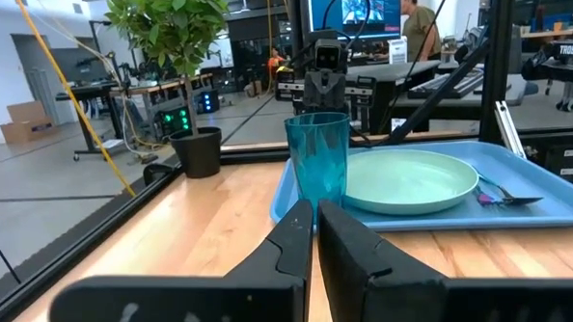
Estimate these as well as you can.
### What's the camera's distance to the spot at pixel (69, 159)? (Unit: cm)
Roughly 450.3 centimeters.

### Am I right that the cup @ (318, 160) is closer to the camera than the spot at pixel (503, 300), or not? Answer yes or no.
no

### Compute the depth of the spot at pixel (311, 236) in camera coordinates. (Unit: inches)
Maybe 3.2 inches.

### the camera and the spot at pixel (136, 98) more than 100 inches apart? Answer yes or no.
yes

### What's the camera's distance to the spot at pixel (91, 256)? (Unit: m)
0.450 meters.

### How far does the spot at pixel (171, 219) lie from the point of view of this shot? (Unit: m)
The depth is 0.540 meters.

